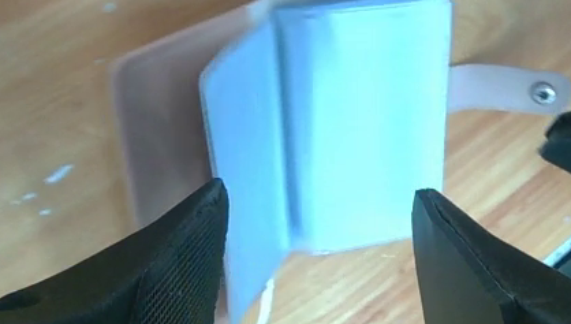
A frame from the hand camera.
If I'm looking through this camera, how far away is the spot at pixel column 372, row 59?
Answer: approx. 8.2 inches
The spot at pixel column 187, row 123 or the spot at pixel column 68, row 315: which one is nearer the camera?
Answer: the spot at pixel column 68, row 315
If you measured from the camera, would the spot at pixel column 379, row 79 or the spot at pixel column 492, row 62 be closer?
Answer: the spot at pixel column 379, row 79
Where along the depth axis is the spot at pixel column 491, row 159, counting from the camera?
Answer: approx. 11.4 inches
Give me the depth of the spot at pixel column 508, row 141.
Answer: approx. 11.4 inches
